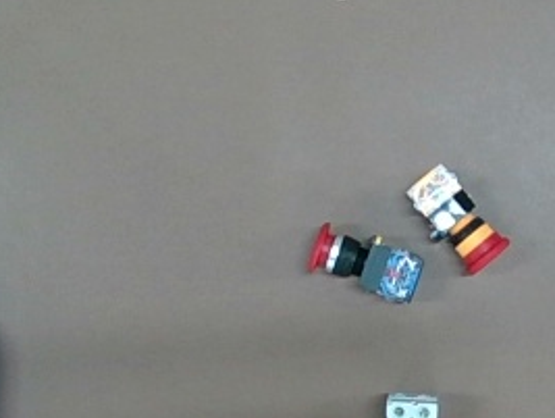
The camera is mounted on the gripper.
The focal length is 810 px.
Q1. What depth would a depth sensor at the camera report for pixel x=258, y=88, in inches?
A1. 24.0 inches.

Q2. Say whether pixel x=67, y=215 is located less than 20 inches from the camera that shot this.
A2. No.

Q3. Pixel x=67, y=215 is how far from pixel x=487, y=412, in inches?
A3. 13.6 inches.

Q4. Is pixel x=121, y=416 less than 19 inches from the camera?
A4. No.

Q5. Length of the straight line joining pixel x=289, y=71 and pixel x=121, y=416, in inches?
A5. 11.3 inches.

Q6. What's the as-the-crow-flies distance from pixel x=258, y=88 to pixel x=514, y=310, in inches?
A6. 9.8 inches.

